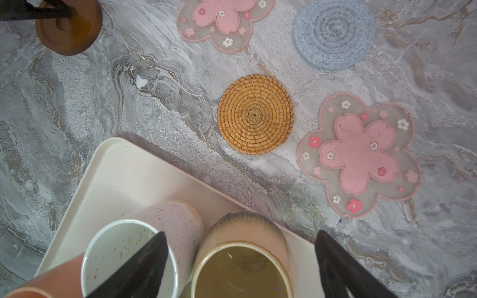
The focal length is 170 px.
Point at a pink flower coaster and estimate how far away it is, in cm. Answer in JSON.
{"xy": [353, 155], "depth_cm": 22.3}
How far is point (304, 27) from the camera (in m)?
0.239
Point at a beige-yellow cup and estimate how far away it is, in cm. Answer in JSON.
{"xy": [242, 266], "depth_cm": 21.7}
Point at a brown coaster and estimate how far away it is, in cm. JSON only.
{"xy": [67, 35], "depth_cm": 27.0}
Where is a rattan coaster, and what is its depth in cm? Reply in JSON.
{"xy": [256, 107], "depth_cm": 23.8}
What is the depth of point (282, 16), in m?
0.250
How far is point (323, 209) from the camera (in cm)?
22.3
